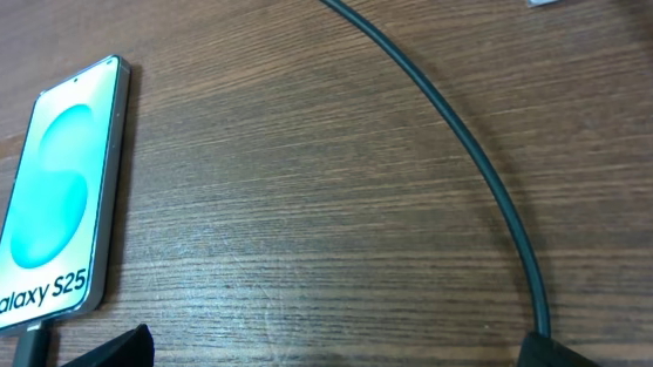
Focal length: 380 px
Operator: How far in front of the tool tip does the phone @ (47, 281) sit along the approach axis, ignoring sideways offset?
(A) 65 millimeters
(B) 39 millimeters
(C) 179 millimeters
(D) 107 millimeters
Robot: A
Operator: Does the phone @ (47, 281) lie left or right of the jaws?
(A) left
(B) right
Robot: A
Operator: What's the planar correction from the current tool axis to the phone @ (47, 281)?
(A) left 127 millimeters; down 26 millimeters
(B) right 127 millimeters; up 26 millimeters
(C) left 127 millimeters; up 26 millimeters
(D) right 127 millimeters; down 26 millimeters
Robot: A
